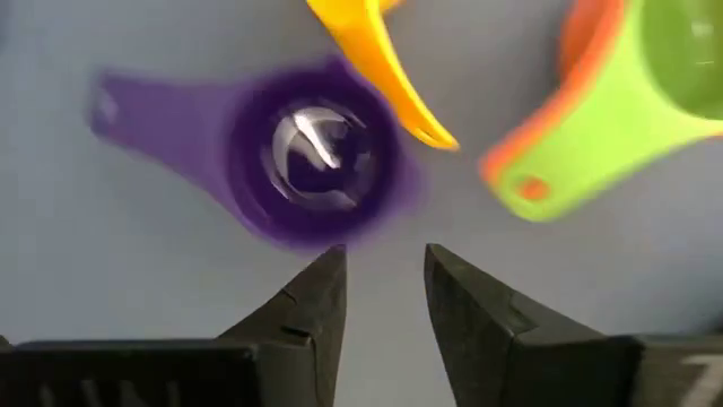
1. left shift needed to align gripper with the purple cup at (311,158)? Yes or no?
Yes.
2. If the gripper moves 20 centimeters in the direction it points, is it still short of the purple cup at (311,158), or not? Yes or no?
No.
